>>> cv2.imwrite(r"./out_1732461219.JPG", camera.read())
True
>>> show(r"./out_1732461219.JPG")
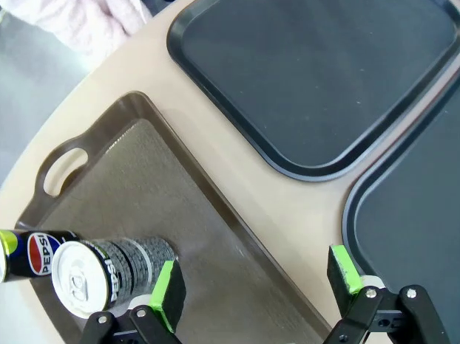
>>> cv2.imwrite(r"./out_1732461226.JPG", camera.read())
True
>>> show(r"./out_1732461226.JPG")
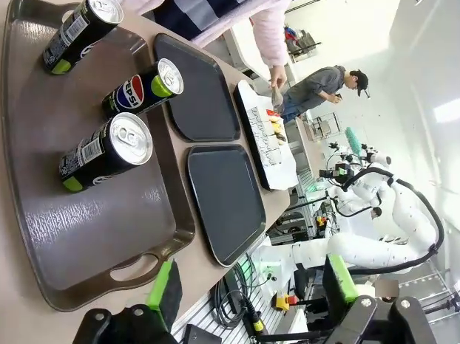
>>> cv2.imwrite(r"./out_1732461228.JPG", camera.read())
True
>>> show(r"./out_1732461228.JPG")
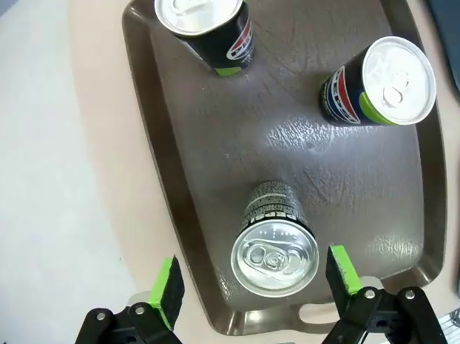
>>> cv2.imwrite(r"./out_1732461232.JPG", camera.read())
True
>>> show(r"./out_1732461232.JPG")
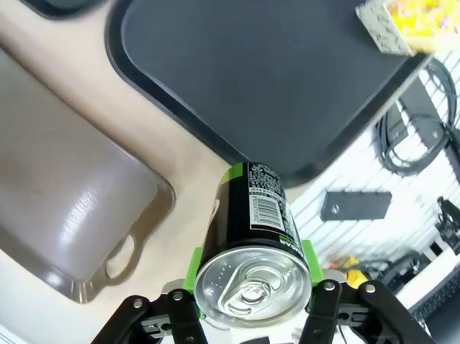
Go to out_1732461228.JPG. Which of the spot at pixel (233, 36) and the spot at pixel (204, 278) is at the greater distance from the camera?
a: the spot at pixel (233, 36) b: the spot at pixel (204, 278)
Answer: b
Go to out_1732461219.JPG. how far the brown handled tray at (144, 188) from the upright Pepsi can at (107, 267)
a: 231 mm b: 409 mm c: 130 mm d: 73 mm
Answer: c
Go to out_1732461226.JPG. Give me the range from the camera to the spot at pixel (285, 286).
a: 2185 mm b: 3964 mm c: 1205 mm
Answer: c
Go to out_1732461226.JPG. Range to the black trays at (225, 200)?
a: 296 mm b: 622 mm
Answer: b
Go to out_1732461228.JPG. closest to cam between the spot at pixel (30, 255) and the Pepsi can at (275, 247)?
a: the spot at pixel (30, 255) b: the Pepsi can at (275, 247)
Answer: b
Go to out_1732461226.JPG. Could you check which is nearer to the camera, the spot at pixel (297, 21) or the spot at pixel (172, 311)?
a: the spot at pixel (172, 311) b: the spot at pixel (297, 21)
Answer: a
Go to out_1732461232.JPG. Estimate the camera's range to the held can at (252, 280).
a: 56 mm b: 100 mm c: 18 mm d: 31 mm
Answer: b
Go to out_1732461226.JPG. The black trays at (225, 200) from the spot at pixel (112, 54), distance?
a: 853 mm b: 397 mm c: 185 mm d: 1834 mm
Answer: b
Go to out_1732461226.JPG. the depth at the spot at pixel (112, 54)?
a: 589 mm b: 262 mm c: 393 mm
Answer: c
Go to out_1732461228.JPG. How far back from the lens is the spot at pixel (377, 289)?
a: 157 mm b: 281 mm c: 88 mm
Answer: c
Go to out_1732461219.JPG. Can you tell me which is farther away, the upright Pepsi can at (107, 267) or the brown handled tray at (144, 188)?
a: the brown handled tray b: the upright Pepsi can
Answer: a
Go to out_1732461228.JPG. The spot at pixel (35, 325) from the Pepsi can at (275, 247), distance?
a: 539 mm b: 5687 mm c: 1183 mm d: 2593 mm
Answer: a
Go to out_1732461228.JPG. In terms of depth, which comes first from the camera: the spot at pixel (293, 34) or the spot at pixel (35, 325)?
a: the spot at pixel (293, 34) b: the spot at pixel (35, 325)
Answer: a
